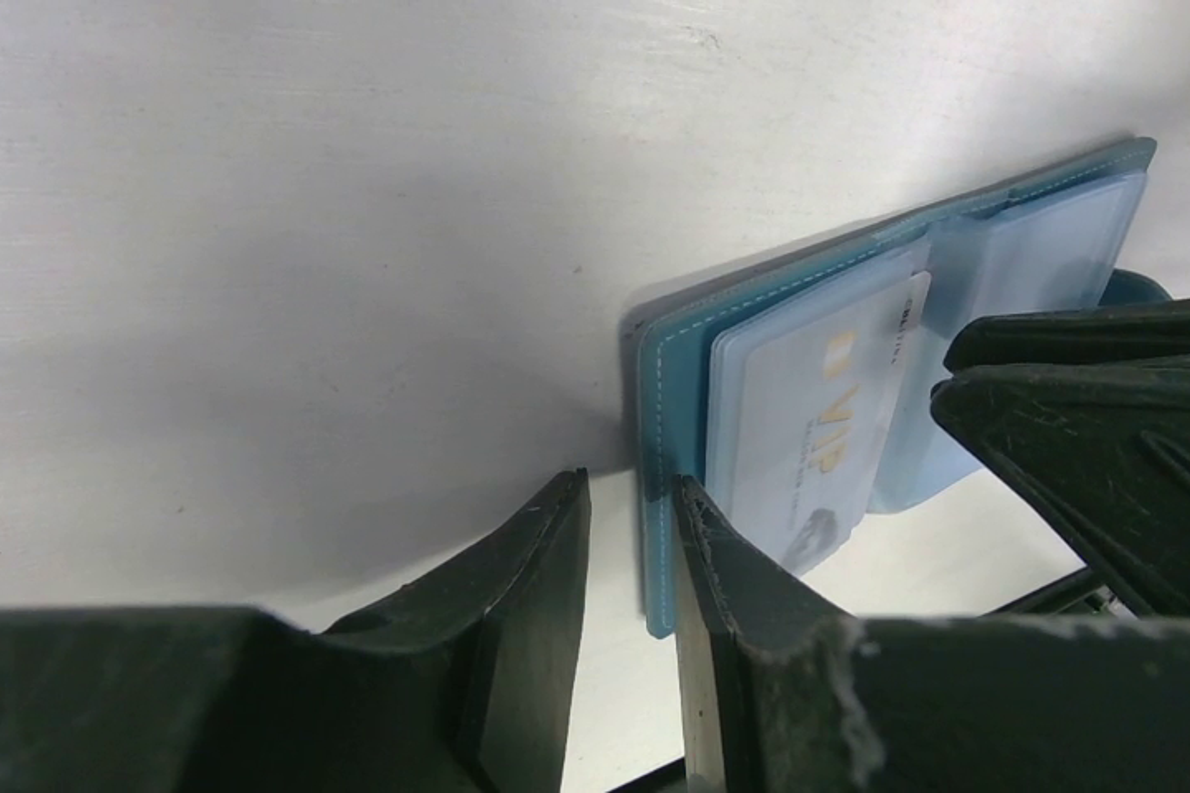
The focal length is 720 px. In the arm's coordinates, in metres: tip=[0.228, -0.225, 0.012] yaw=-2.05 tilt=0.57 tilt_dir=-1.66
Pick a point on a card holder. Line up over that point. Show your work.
Card holder: pixel (985, 232)
Spot straight below the gripper: (615, 465)
Gap right in the picture ≈ 0.091 m
Gap up in the picture ≈ 0.036 m
Picture right, in the arm's axes = (cos(yaw), sin(yaw)) = (cos(-2.05), sin(-2.05)) = (-0.461, -0.887)
Picture up, in the arm's axes = (-sin(yaw), cos(yaw)) = (0.887, -0.461)
Move = gap right × picture right + gap up × picture up = 0.091 × (-0.461, -0.887) + 0.036 × (0.887, -0.461) = (-0.010, -0.097) m
New position = tip + move = (0.228, -0.225) + (-0.010, -0.097) = (0.218, -0.322) m
Length of the move = √((-0.010)² + (-0.097)²) = 0.098 m
Lined up already (within 0.02 m)? 0.098 ≥ 0.02, so no
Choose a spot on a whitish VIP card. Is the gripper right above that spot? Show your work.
Whitish VIP card: pixel (820, 387)
Spot straight below the gripper: (615, 465)
Gap right in the picture ≈ 0.047 m
Gap up in the picture ≈ 0.010 m
Picture right, in the arm's axes = (cos(yaw), sin(yaw)) = (cos(-2.05), sin(-2.05)) = (-0.461, -0.887)
Picture up, in the arm's axes = (-sin(yaw), cos(yaw)) = (0.887, -0.461)
Move = gap right × picture right + gap up × picture up = 0.047 × (-0.461, -0.887) + 0.010 × (0.887, -0.461) = (-0.013, -0.046) m
New position = tip + move = (0.228, -0.225) + (-0.013, -0.046) = (0.215, -0.271) m
Length of the move = √((-0.013)² + (-0.046)²) = 0.048 m
Lined up (within 0.02 m)? 0.048 ≥ 0.02, so no
